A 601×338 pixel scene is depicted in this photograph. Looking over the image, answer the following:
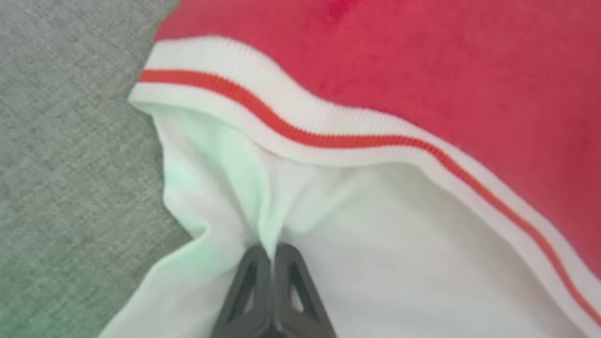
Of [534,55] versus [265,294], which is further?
[534,55]

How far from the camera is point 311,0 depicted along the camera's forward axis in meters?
0.111

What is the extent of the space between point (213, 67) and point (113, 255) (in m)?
0.050

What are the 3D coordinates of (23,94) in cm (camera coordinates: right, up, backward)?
(-6.9, 1.9, -10.1)

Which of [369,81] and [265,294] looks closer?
[265,294]

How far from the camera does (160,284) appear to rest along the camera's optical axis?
0.086 meters

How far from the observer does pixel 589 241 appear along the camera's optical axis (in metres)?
0.101

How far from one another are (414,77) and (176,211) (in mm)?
69

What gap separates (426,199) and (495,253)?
0.020 meters

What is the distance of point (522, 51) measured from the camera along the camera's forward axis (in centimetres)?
12.0

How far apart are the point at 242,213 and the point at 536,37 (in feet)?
0.315

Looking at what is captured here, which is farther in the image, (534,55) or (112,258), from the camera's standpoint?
(534,55)

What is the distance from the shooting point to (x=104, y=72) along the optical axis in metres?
0.106

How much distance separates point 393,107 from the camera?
107 millimetres

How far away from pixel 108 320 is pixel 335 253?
0.170 ft

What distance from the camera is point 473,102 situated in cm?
11.2

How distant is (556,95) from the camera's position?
0.117m

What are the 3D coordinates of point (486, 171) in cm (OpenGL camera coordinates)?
(4.5, -0.1, -10.4)

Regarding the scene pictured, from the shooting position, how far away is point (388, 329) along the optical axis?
0.089 metres

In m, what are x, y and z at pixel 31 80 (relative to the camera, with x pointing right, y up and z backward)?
(-0.068, 0.023, -0.104)

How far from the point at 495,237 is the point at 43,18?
0.428 ft
